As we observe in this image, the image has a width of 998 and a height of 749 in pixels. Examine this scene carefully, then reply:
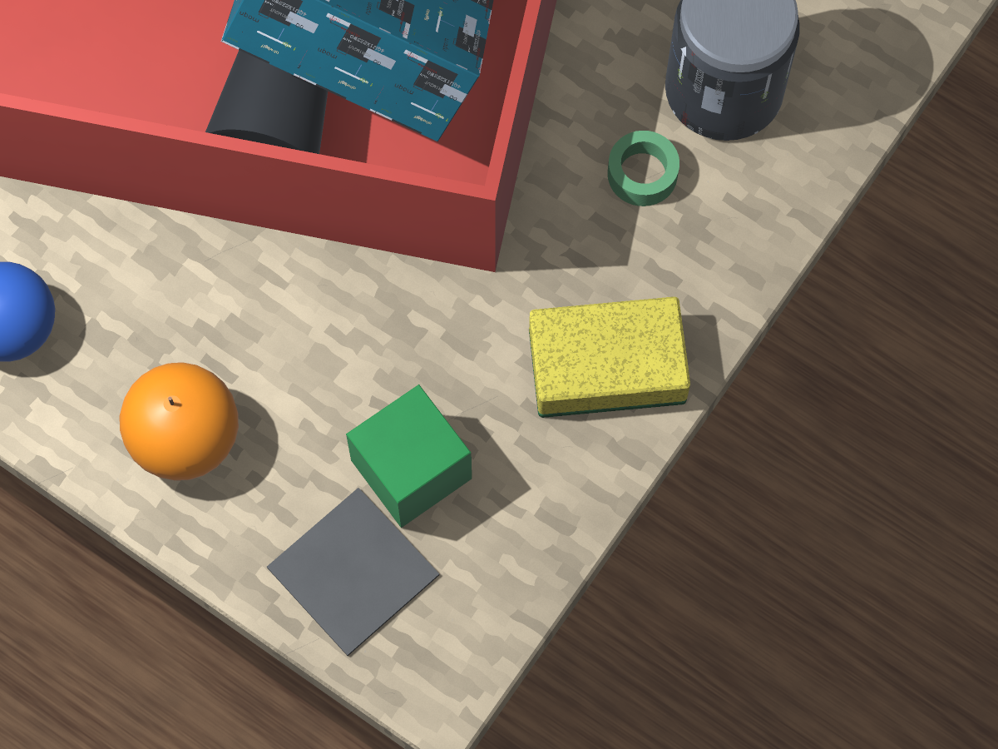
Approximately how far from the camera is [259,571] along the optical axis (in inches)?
60.36

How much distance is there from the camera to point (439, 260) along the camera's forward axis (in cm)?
160.7

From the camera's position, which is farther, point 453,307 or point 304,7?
point 453,307

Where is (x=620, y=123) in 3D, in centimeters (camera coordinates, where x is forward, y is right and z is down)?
(164.4, 8.5, -17.6)

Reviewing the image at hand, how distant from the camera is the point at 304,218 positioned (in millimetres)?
1586

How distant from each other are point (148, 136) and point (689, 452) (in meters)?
1.038

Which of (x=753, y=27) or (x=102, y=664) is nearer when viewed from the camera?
(x=753, y=27)

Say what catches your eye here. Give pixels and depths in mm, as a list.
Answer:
- block (410, 455): 1500 mm
- tile (353, 571): 1530 mm

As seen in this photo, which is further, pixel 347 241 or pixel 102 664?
pixel 102 664

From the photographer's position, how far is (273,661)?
7.723 feet

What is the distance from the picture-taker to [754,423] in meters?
2.441

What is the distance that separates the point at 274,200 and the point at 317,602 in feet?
0.890

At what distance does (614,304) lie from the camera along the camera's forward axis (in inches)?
61.38

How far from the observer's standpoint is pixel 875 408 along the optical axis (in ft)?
8.027

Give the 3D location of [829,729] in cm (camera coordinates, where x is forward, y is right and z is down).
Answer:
(233.1, 33.0, 35.4)

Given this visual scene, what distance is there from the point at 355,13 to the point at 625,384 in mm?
298

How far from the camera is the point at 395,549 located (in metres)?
1.535

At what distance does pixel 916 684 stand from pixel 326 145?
101.0cm
